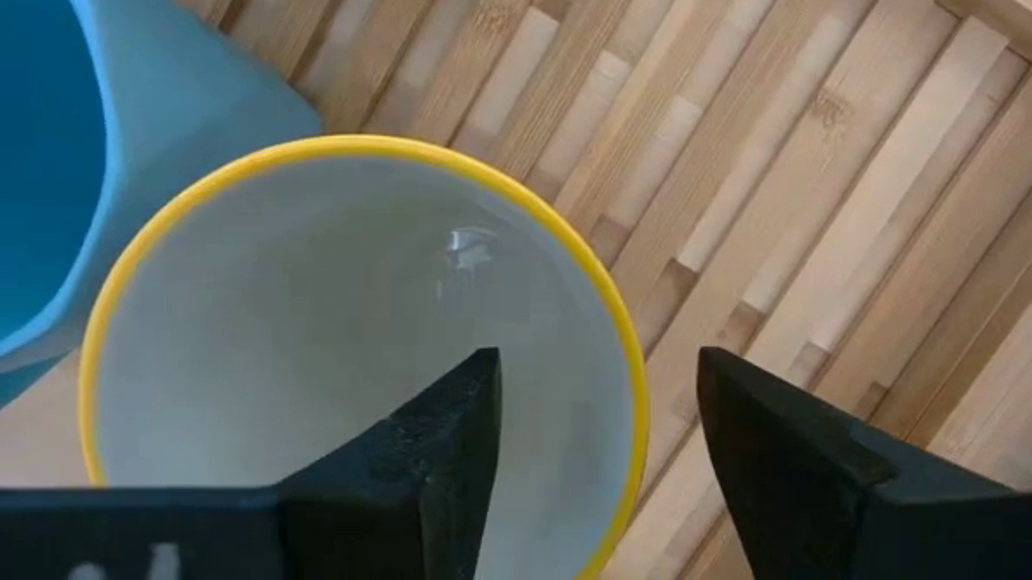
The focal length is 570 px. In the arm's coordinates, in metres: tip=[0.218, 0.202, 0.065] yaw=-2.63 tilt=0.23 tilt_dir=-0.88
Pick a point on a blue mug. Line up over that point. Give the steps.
Blue mug: pixel (53, 164)
Going straight down, the gripper lands at: (596, 295)
Gap right in the image ≈ -0.158 m
Gap up in the image ≈ 0.042 m
Image right, in the arm's axes = (cos(yaw), sin(yaw)) = (cos(-2.63), sin(-2.63)) = (-0.872, -0.490)
Image up, in the arm's axes = (-sin(yaw), cos(yaw)) = (0.490, -0.872)
Move = gap right × image right + gap up × image up = -0.158 × (-0.872, -0.490) + 0.042 × (0.490, -0.872) = (0.158, 0.041) m
Target = tip + move = (0.218, 0.202) + (0.158, 0.041) = (0.376, 0.243) m
Length of the move = √(0.158² + 0.041²) = 0.163 m
Lined up to begin with (within 0.02 m)? 0.163 ≥ 0.02, so no
